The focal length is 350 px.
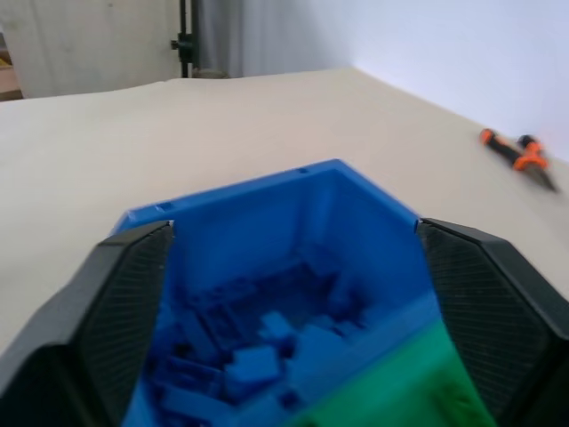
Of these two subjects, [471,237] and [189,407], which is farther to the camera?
[189,407]

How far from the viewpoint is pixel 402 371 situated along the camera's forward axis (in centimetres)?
12.8

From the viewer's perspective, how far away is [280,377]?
168 mm

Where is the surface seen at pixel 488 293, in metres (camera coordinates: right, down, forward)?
(0.042, 0.016, 0.070)

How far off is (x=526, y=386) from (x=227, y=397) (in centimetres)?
14.0

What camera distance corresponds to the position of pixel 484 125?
0.57 meters

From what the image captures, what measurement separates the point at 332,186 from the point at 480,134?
0.43m

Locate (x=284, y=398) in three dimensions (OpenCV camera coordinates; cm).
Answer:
(0.2, 5.9, 11.2)

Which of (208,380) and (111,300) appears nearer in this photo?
(111,300)

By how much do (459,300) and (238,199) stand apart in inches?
5.47

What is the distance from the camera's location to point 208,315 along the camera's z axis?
209 mm

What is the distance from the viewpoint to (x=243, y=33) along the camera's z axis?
1.09m

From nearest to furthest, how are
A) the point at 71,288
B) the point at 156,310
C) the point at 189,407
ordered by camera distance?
the point at 71,288, the point at 156,310, the point at 189,407

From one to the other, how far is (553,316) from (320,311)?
174 mm

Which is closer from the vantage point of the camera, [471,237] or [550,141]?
[471,237]

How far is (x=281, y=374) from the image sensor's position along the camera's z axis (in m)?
0.17

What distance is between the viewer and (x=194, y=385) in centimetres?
16.9

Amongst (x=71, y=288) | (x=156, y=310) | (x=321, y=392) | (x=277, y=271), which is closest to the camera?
(x=71, y=288)

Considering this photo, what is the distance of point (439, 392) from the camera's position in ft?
0.57

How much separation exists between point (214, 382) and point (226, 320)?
0.04 m

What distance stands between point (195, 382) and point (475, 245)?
148 mm

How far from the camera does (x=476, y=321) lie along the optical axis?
0.07 m

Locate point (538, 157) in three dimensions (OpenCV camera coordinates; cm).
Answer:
(33.9, -7.3, 45.5)
